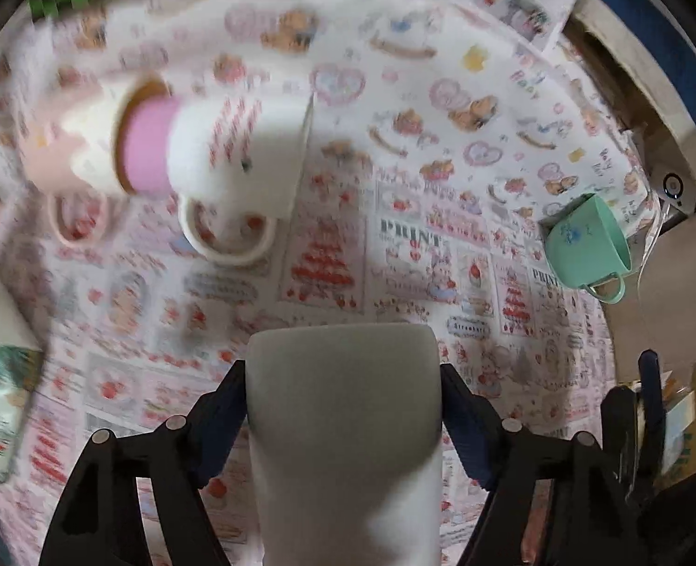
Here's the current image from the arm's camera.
Prompt: what depth is the plain white cup seen at <343, 426> at
Response: roughly 8.0 centimeters

Prompt: distance from camera to the point at <341, 191>?
Response: roughly 20.7 centimeters

Prompt: I'm wondering how far the point at <341, 191> is from the plain white cup seen at <343, 426>.
Response: roughly 16.9 centimeters

Prompt: Distance from camera: which is greater, the point at <555, 262> or the point at <443, 156>?
Response: the point at <555, 262>

Prompt: I'd like the distance from the camera to the point at <407, 528>.
Response: roughly 7.1 centimeters

Prompt: Tell me how far into the scene the point at <407, 513> sits, measured from the camera.
Response: roughly 7.3 centimeters

